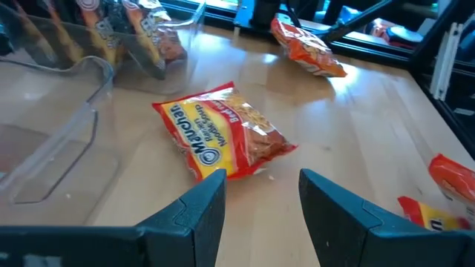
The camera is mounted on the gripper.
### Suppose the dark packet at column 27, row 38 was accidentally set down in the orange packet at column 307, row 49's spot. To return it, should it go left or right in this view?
Left

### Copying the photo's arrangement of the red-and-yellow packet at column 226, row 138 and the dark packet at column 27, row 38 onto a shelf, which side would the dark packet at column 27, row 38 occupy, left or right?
Left

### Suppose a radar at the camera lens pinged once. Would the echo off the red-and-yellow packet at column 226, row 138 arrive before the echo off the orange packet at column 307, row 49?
Yes

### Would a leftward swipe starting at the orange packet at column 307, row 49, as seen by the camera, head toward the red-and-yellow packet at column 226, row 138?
Yes

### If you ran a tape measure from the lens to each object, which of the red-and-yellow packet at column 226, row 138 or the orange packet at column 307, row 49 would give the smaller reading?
The red-and-yellow packet

